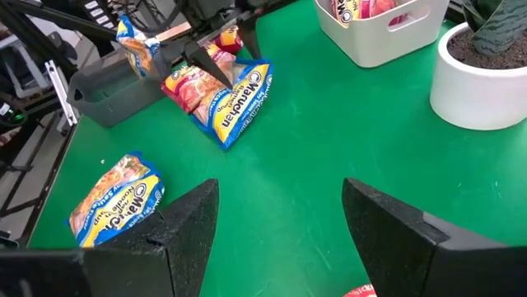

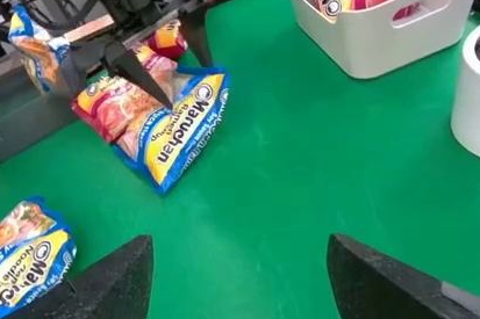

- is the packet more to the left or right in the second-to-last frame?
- left
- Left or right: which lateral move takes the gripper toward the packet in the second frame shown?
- left
